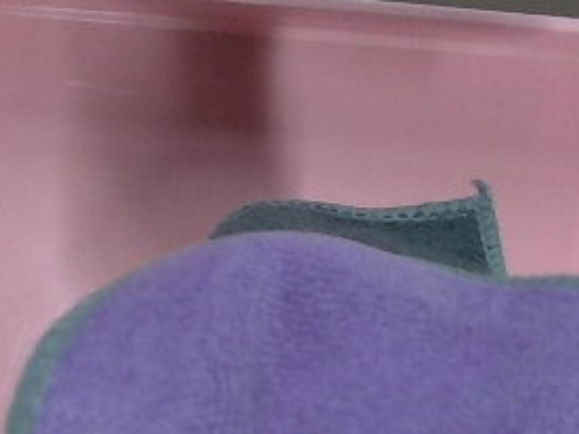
Depth to the spot at pixel (353, 68), please. I need it in inches. Just the number.
15.3
How far into the scene is the spot at pixel (204, 221), counting from the camera? I need it in inches. Just the number.
15.3
Estimate how far from the lens the spot at pixel (435, 183) is. I need it in inches. Just the number.
15.9
